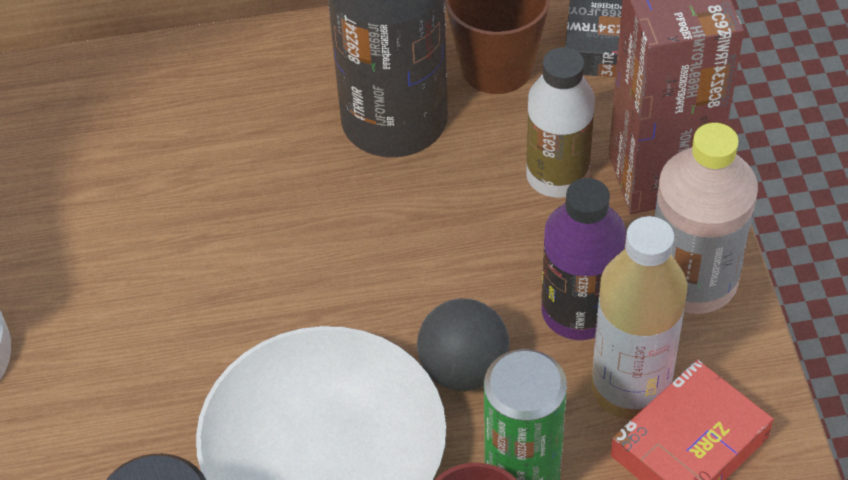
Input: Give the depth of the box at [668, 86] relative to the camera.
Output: 1.22 m
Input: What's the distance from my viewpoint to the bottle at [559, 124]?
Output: 1.28 m
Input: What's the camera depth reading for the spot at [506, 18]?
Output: 1.43 m
